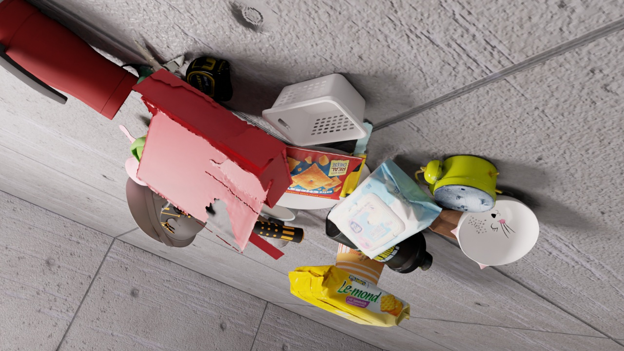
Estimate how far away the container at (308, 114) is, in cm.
57.6
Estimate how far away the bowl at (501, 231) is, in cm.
68.2
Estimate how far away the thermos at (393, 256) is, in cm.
86.4
